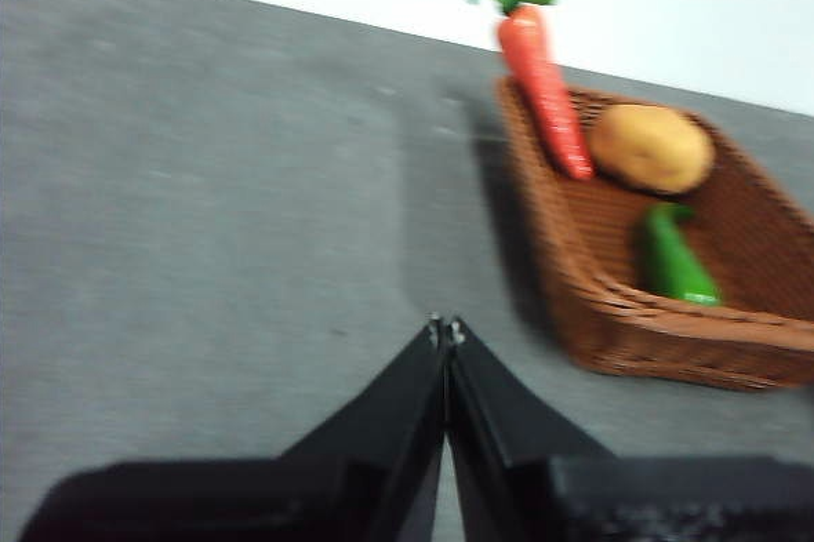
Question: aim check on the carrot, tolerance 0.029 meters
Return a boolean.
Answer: false

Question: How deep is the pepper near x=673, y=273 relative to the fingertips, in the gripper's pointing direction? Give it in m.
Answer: 0.201

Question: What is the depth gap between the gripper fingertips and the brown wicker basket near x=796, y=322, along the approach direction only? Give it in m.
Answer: 0.135

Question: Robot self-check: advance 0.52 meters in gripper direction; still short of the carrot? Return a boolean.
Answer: false

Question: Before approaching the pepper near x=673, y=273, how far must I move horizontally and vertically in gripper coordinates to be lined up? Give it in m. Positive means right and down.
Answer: +0.127, +0.083

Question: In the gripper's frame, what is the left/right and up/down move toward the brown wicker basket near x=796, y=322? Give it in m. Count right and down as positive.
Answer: +0.159, +0.075

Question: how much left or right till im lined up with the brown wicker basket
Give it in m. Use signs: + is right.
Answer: +0.159

